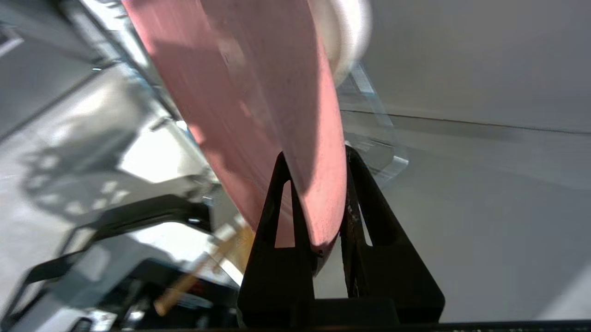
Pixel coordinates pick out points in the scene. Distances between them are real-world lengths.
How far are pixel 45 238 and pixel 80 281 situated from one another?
28.2 cm

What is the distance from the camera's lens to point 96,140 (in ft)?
2.521

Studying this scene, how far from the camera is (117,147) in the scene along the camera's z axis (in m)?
0.786

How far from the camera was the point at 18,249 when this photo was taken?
29.58 inches

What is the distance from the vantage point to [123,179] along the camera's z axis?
799 millimetres

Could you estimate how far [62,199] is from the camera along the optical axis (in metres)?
0.763

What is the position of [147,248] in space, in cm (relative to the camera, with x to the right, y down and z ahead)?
(-30.2, 16.1, 60.9)

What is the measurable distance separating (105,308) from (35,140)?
452 mm

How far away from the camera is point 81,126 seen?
754mm

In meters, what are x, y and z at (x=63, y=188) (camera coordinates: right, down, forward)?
(-0.591, 0.048, 0.760)

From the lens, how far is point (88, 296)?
23.43 inches

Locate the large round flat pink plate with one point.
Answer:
(258, 101)

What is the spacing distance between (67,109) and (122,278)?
1.481 ft

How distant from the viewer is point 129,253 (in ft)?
1.977

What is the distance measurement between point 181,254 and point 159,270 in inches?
2.18
